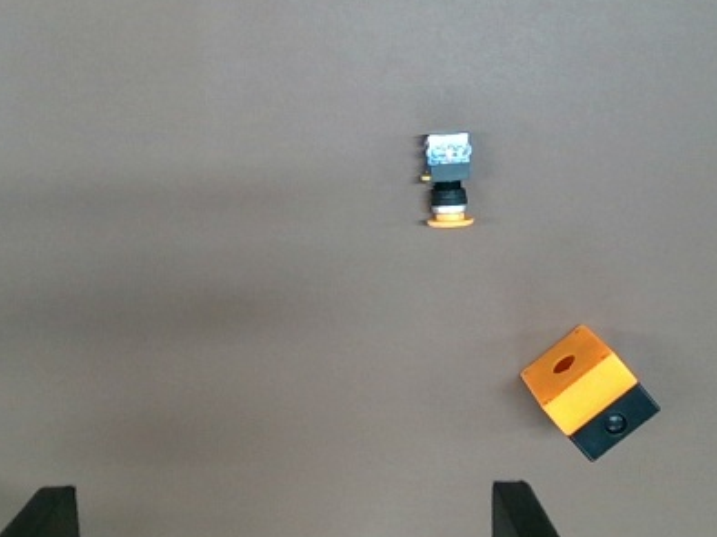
Could you estimate how far the spot at x=350, y=463 is from the camera? [cm] -> 65.5 centimetres
depth from camera for the spot at x=699, y=379
[cm] -> 64.1 centimetres
Using depth, how far is the spot at x=597, y=66 from the spot at x=22, y=97? [cm] -> 47.5 centimetres
Can you tell how far the spot at x=250, y=31 is from the camera? [cm] -> 56.1 centimetres
What's the depth to the spot at x=191, y=494? [cm] -> 66.0 centimetres
What's the depth of the spot at x=22, y=97 in this frame? [cm] -> 57.0 centimetres
